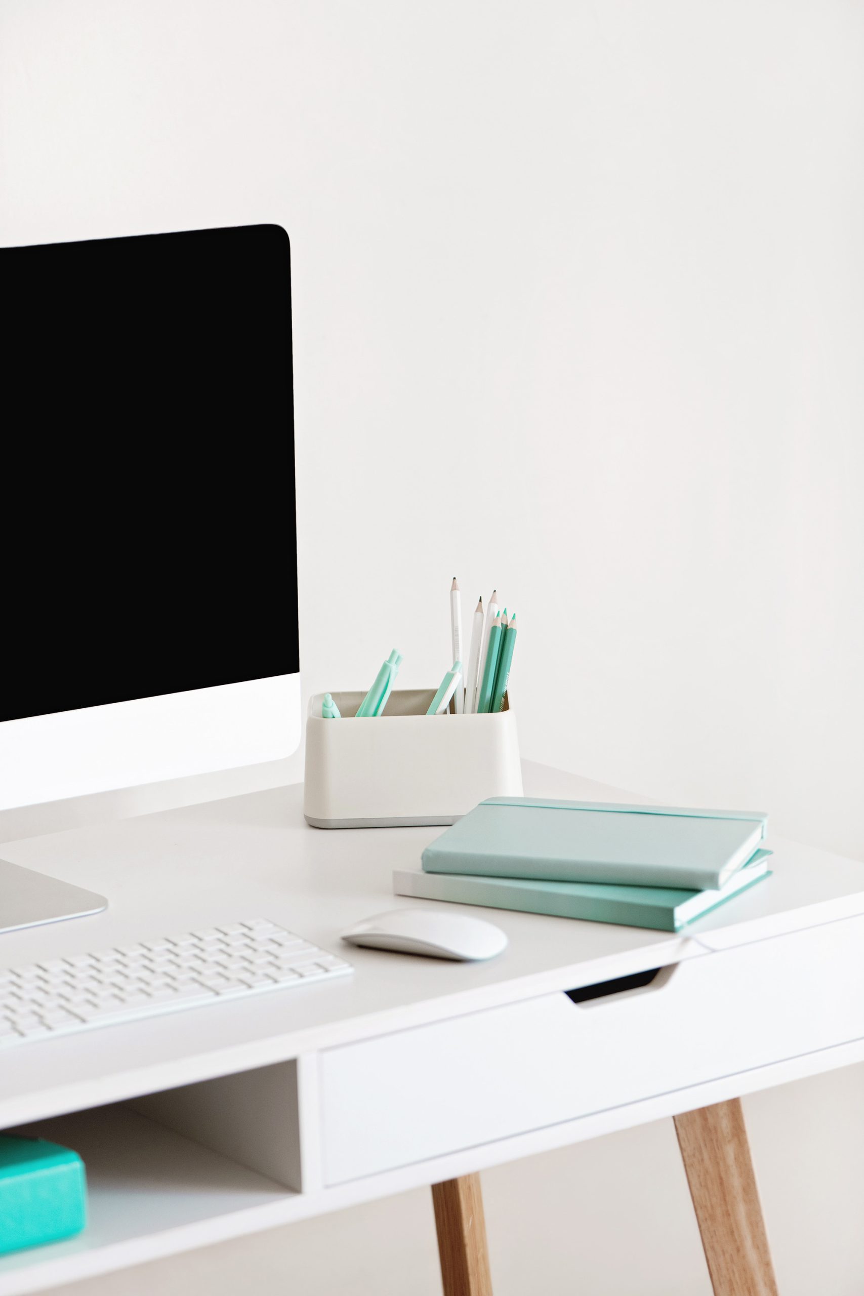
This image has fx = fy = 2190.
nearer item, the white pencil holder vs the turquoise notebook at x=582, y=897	the turquoise notebook
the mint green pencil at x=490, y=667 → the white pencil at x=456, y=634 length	0.07m
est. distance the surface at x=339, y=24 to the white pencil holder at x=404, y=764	0.66m
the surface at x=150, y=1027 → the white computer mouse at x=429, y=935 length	0.17m
